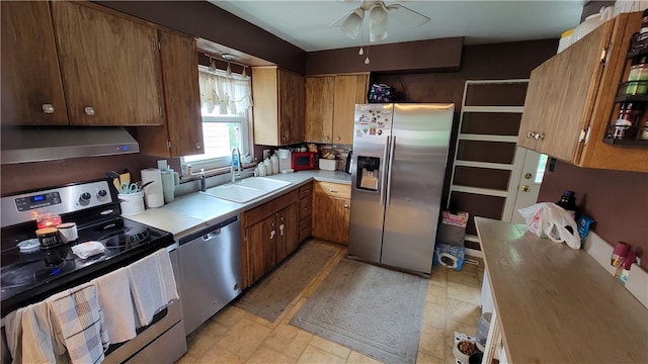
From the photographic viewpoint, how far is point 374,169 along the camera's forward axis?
9.16 ft

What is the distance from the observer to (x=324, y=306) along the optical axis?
2.24 metres

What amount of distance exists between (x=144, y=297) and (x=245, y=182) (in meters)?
1.61

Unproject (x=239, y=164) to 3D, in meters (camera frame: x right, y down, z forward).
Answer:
(-0.92, -0.19, 2.81)

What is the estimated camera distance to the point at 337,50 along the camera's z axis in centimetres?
304

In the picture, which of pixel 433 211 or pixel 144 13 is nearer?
pixel 144 13

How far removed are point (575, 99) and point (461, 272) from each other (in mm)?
2271

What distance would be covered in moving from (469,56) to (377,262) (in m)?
2.48

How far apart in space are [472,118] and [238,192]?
271cm

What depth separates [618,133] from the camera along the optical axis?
89 centimetres

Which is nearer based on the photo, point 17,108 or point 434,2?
point 17,108

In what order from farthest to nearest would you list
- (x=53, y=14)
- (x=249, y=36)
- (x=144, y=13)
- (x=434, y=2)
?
(x=249, y=36) > (x=434, y=2) > (x=144, y=13) > (x=53, y=14)

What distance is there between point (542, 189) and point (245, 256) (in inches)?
97.5

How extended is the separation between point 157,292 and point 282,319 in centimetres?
103

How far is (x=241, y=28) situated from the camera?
221cm

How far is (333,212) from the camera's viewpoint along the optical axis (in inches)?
125

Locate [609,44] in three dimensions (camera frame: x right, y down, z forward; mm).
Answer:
(995, -479, 897)

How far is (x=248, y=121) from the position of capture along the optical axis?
120 inches

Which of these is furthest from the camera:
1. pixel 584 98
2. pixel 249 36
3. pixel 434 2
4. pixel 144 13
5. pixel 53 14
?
pixel 249 36

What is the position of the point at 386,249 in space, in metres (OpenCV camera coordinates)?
(0.69, 0.75, 2.86)

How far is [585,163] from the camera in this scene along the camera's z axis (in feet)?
3.21

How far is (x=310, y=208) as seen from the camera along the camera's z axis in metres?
3.25

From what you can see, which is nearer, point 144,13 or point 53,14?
point 53,14
